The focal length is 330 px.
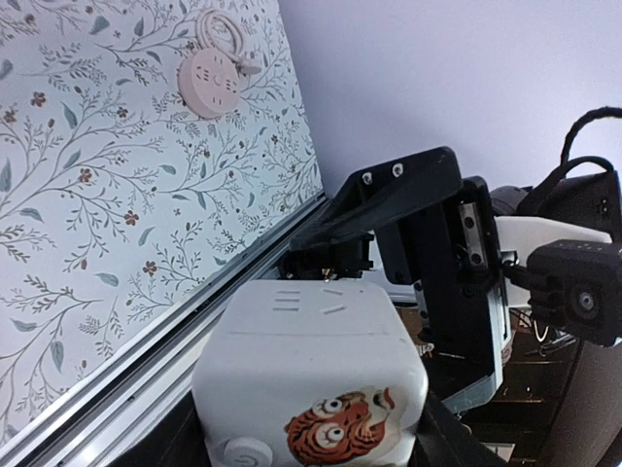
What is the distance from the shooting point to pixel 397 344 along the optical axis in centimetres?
7.3

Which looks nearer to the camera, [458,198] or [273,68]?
[458,198]

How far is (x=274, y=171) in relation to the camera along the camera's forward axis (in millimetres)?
596

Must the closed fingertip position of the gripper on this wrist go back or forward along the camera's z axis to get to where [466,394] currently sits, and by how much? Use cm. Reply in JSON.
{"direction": "forward", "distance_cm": 4.9}

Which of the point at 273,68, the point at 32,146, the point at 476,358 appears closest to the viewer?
the point at 476,358

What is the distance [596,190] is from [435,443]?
183 mm

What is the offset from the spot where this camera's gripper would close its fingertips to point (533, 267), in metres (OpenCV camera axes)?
(0.098, -0.036, 0.029)

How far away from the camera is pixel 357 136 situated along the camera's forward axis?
72.9 centimetres

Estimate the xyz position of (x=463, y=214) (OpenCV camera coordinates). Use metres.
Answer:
(0.080, -0.007, 0.158)

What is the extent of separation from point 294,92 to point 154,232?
1.474ft

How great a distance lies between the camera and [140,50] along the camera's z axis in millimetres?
340

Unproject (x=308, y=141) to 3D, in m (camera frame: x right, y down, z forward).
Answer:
(0.001, -0.191, 0.713)

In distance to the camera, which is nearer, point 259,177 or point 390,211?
point 390,211

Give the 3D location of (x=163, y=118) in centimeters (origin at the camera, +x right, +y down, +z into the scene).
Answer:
(-18.4, -14.0, 38.0)

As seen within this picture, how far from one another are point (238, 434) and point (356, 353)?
0.035 metres

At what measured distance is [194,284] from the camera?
0.420m

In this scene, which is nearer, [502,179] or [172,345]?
[172,345]

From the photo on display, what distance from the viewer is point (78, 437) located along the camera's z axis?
0.245m

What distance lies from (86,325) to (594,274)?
0.394 metres

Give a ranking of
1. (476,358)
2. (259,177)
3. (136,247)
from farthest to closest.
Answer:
(259,177) > (136,247) > (476,358)

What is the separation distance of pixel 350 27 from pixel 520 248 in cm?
65.7

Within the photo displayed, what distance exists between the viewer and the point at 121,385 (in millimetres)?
307

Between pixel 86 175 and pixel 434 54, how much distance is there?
647 millimetres

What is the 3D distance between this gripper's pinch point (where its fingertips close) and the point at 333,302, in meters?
0.032

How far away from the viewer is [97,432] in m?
0.266

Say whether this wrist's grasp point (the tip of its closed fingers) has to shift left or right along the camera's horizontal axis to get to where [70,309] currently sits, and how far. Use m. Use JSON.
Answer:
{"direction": "left", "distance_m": 0.238}

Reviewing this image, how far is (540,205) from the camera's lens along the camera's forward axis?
0.180m
